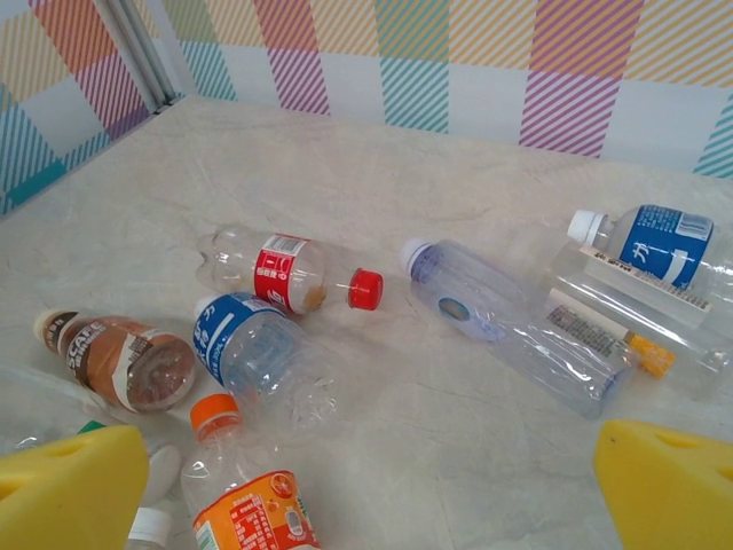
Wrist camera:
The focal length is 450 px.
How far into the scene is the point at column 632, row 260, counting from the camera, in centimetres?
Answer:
32.1 centimetres
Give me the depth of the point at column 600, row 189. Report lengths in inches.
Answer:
17.3 inches
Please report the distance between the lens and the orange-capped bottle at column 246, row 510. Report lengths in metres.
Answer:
0.230 metres
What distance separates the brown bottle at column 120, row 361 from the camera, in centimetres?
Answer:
30.0 centimetres
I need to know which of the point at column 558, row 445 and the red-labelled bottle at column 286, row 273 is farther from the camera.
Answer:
the red-labelled bottle at column 286, row 273
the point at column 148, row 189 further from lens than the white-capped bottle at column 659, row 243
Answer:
yes
